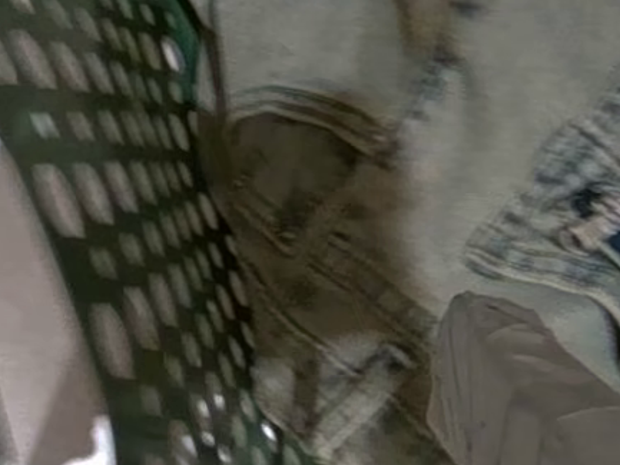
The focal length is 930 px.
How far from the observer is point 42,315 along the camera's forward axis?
528 mm

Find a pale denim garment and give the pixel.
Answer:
[448,42]

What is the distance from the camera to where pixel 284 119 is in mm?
397

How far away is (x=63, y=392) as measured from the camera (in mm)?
531

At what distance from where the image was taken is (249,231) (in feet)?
1.290

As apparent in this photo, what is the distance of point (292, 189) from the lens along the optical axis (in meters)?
0.394

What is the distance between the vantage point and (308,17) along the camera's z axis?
15.86 inches

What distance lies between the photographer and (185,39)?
40.9cm
